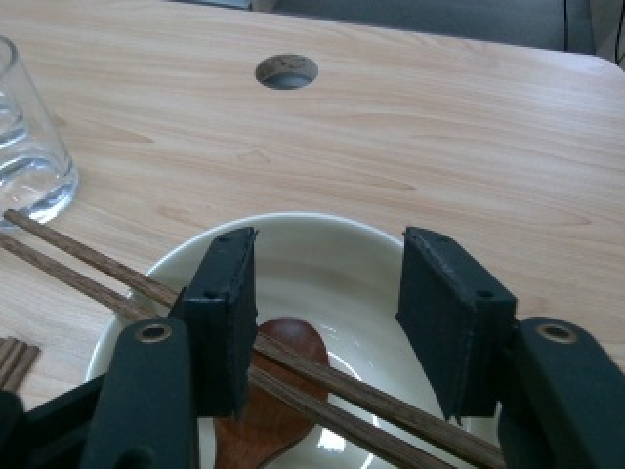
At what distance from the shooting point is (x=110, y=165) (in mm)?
270

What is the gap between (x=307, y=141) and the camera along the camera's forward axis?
0.930 ft

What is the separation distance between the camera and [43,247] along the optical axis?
232 millimetres

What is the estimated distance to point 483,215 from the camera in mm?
246

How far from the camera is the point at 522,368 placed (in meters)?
0.07

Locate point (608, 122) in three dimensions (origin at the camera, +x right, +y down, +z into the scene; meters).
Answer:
(0.200, -0.076, 0.295)

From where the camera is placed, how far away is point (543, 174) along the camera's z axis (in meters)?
0.27

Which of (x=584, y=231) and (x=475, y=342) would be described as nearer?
(x=475, y=342)

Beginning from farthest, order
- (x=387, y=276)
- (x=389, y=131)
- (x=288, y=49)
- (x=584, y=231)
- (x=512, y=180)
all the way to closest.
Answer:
(x=288, y=49)
(x=389, y=131)
(x=512, y=180)
(x=584, y=231)
(x=387, y=276)

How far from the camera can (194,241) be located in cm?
14.3

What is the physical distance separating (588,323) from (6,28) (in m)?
0.51

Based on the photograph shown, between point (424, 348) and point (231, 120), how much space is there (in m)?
0.24

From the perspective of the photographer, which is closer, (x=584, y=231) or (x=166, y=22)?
(x=584, y=231)

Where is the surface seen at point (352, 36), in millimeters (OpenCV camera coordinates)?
(34, -169, 362)

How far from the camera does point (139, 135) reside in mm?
287

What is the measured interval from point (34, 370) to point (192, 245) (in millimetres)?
117

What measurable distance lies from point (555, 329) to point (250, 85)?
294 mm
